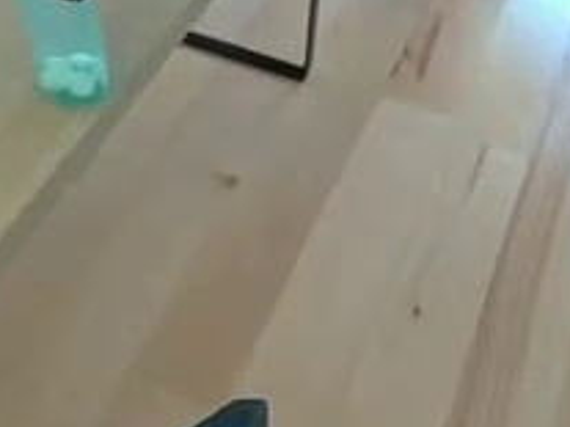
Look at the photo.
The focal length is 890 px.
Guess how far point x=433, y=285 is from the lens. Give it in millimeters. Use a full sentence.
Point x=433, y=285 lies at roughly 438 mm from the camera.

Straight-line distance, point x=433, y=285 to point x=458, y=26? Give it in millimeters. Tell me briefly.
Straight-line distance, point x=433, y=285 to point x=458, y=26: 211 mm.

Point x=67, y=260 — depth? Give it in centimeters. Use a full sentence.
From the viewpoint of this photo, point x=67, y=260 is 43.5 cm away.

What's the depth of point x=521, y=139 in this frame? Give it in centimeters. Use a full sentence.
Seen from the camera, point x=521, y=139 lies at a depth of 51.2 cm.

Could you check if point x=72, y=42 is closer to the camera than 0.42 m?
Yes.

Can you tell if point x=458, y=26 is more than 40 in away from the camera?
No.

